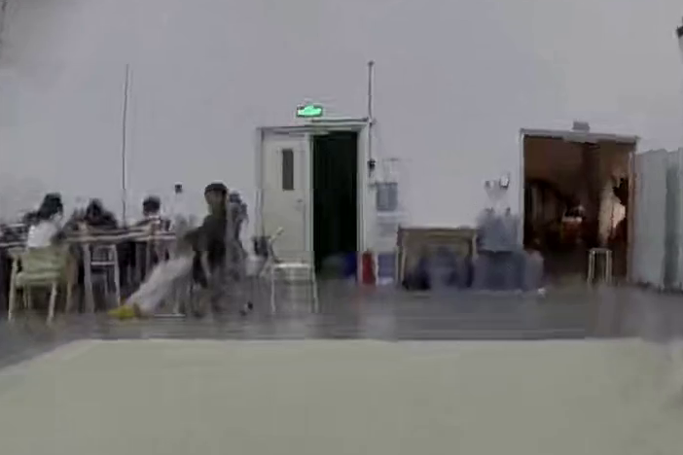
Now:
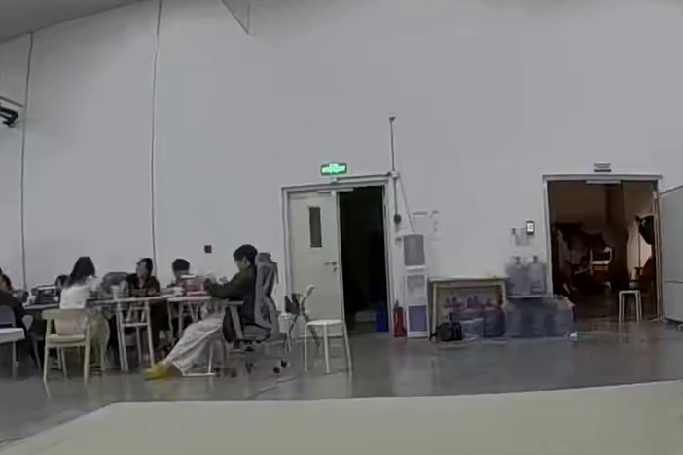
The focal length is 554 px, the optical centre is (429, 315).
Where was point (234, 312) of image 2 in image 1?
[203, 253]
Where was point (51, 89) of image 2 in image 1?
[26, 24]
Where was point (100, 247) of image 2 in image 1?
[69, 184]
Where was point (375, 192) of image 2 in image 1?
[349, 137]
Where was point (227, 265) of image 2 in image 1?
[197, 206]
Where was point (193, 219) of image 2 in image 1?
[165, 158]
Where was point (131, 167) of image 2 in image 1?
[104, 104]
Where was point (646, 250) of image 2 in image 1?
[619, 211]
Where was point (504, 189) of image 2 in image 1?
[479, 140]
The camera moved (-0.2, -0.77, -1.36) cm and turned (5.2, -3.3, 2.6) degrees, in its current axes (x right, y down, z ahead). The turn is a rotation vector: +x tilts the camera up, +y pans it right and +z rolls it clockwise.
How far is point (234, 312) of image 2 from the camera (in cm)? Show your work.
Same point in image 1: (203, 253)
Lens distortion: too large to triangulate
Depth ~ 488.0 cm
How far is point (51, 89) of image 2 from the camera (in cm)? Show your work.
Same point in image 1: (26, 24)
Lens distortion: too large to triangulate
Depth ~ 685.3 cm
